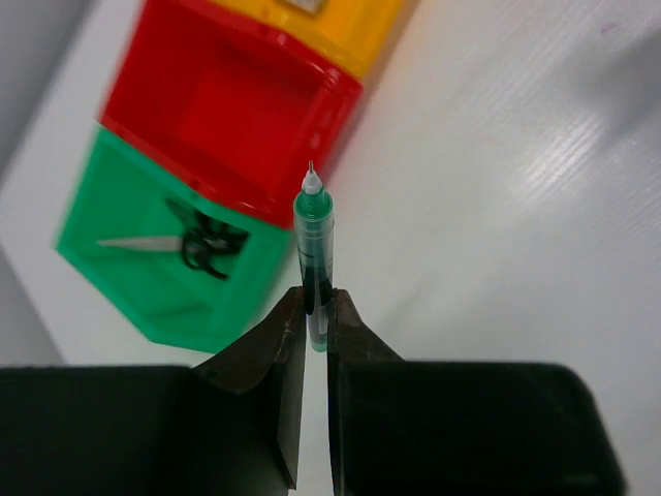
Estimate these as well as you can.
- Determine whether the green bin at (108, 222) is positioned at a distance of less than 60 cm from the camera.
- yes
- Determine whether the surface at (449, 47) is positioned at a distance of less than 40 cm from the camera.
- yes
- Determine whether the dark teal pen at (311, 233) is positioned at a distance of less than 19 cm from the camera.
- yes
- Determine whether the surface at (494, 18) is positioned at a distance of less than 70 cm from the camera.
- yes
